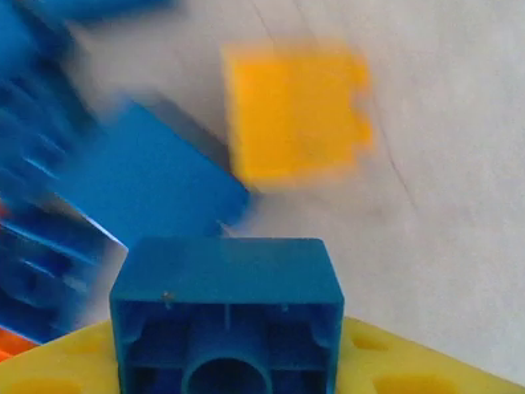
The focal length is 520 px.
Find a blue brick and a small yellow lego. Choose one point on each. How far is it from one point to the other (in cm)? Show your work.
Blue brick: pixel (228, 323), depth ≈ 7.0 cm
Small yellow lego: pixel (298, 129), depth ≈ 12.4 cm
Difference across the image ≈ 3.3 cm
Depth difference = 12.4 − 7.0 = 5.4 cm
Total distance = √(difference across the image² + depth difference²) = √(3.3² + 5.4²) = 6.3 cm
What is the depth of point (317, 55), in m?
0.126
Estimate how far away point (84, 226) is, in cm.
15.6
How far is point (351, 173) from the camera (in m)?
0.151
